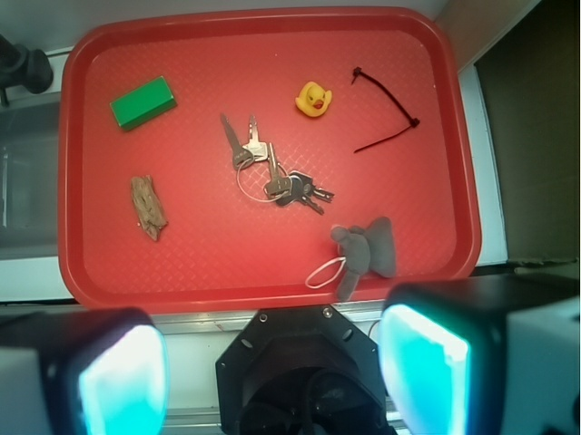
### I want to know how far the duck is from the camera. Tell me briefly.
Along the camera's viewing axis, the duck is 29.1 cm out.

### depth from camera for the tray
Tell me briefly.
Looking through the camera, the tray is about 27.9 cm away.

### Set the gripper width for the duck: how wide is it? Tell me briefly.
A grasp on the duck requires a jaw opening of about 3.1 cm.

